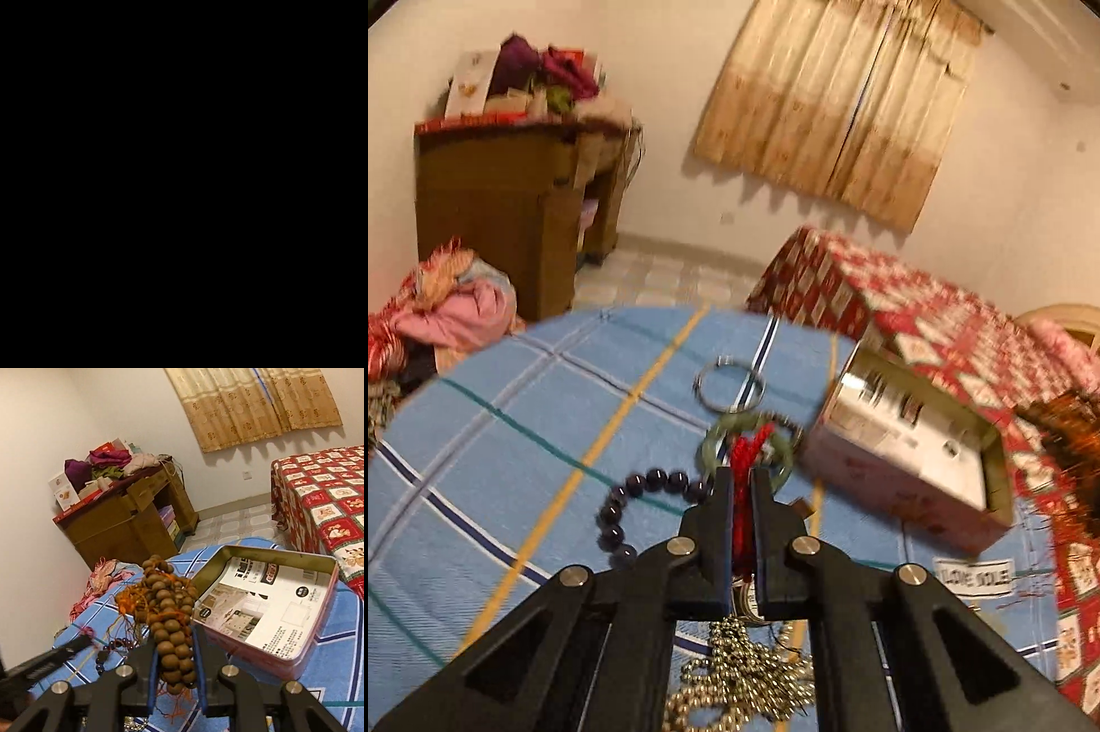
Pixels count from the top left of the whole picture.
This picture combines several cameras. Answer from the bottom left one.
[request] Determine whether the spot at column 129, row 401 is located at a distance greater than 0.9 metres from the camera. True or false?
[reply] true
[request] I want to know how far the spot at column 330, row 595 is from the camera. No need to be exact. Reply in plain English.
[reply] It's 0.2 metres away.
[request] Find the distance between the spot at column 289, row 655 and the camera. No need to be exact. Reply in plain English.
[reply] Its depth is about 0.2 metres.
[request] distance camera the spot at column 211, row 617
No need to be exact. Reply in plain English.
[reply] The depth is 0.3 metres.
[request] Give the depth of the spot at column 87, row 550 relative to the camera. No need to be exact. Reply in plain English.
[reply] The spot at column 87, row 550 sits about 1.4 metres away.
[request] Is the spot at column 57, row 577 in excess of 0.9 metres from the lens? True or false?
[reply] true
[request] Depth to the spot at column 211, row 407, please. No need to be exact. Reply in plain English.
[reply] I'd estimate 1.6 metres.
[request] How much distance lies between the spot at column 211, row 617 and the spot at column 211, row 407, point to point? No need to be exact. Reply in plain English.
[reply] I get 2.0 metres.
